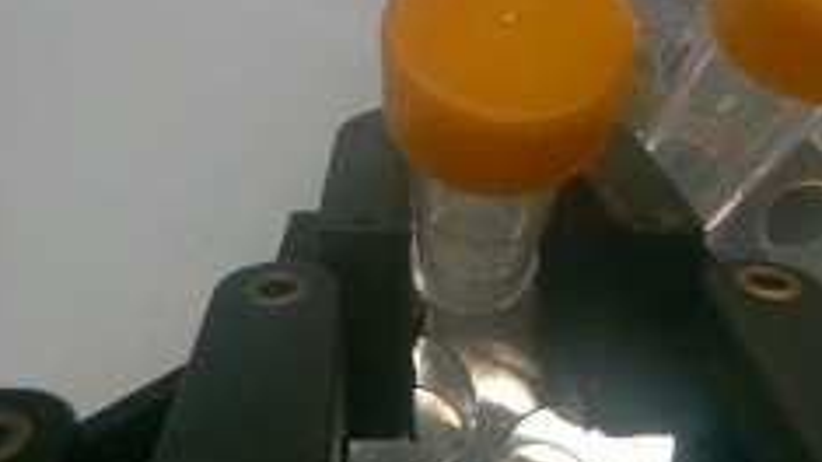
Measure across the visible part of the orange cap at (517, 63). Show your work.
Real size ≈ 2.0 cm
Edge pixels: (383, 63), (631, 63)
Apparent size = 631 - 383 = 248 px
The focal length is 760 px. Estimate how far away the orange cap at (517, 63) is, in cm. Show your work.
Distance = focal length × real size / apparent size = 760 × 2.0 / 248 = 6.1 cm
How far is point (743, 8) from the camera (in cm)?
6.9
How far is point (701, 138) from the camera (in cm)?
8.0
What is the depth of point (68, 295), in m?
0.185
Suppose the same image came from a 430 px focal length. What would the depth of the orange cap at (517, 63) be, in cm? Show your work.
Distance = focal length × real size / apparent size = 430 × 2.0 / 248 = 3.5 cm
